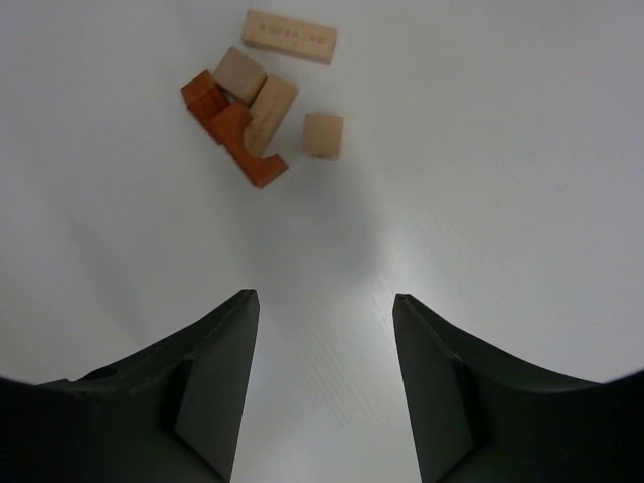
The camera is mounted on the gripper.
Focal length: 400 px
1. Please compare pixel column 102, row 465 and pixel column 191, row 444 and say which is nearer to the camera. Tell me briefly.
Pixel column 102, row 465 is closer.
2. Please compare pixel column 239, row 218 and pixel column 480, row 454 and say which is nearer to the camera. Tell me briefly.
Pixel column 480, row 454 is closer.
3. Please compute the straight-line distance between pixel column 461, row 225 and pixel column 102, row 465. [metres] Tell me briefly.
Close to 0.318 metres.
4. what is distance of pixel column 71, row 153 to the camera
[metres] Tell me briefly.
It's about 0.339 metres away.
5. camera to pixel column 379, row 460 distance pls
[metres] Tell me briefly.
Looks like 0.349 metres.
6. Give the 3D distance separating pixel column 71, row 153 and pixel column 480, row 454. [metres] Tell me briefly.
Around 0.387 metres, point to point.
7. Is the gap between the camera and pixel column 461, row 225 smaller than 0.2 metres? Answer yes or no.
no
